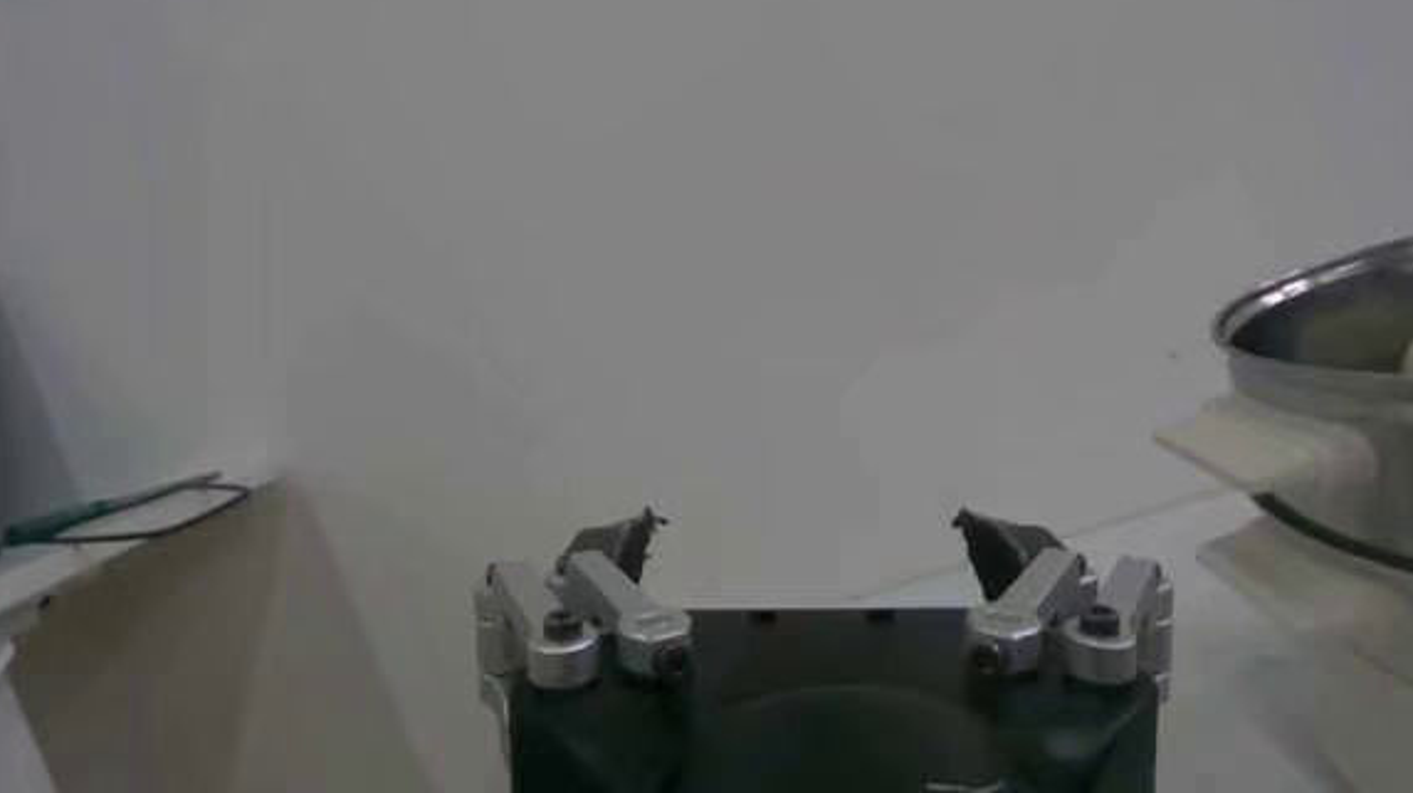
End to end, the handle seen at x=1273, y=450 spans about 3.0 in.
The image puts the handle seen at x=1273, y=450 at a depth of 11.8 in.
